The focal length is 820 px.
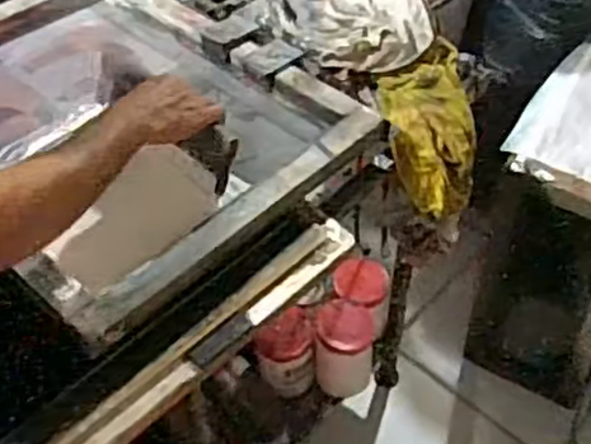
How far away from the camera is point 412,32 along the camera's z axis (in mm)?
1178

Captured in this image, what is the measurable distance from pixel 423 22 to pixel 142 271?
570mm

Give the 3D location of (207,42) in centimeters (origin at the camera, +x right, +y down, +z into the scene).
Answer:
(-13.0, -26.6, 119.6)

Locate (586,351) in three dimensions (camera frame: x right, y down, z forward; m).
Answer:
(0.559, 0.248, 1.582)

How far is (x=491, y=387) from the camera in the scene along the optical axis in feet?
5.505

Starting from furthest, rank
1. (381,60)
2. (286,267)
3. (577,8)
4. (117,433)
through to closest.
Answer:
1. (577,8)
2. (381,60)
3. (286,267)
4. (117,433)

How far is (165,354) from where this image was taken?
0.895 metres

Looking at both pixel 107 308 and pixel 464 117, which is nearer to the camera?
pixel 107 308

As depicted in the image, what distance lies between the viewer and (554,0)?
168.8cm

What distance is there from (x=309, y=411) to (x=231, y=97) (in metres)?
0.615

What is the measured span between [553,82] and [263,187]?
2.648 feet

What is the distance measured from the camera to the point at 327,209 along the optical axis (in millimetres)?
1080

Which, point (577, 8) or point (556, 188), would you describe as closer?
point (556, 188)

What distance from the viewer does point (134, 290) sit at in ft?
2.906

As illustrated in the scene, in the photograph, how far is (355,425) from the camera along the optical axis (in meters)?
1.578

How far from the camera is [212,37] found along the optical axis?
1.189m

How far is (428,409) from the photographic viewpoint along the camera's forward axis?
1667 mm

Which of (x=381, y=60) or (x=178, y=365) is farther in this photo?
(x=381, y=60)

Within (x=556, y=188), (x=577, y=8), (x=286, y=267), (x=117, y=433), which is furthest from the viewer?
(x=577, y=8)

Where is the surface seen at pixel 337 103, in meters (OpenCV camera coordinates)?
(0.056, -0.158, 1.082)

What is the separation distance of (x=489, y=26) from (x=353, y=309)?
752 millimetres

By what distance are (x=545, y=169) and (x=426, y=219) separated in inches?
12.38

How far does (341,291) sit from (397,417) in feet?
1.108
